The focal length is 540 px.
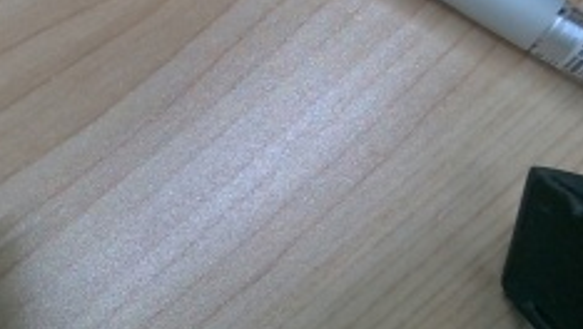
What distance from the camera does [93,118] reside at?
4.17 inches

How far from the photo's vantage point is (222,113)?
4.36 inches

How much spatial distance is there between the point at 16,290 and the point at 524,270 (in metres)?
0.085

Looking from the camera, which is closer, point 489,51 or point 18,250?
point 18,250

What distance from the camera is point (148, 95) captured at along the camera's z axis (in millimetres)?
110

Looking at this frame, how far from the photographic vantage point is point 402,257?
0.104 meters

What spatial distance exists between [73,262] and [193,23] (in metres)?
0.058

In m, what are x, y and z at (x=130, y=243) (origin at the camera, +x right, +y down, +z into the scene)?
(-0.030, 0.014, 0.097)

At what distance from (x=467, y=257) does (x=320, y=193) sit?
0.029m

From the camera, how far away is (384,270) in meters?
0.102

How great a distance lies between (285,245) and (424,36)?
0.192 feet

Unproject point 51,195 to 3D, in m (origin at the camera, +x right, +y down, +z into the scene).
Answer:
(-0.046, 0.006, 0.098)

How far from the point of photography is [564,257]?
0.265ft

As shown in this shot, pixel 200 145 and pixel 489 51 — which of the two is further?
pixel 489 51

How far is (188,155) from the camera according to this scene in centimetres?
10.6

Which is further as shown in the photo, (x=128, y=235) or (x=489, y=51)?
(x=489, y=51)

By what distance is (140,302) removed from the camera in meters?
0.092
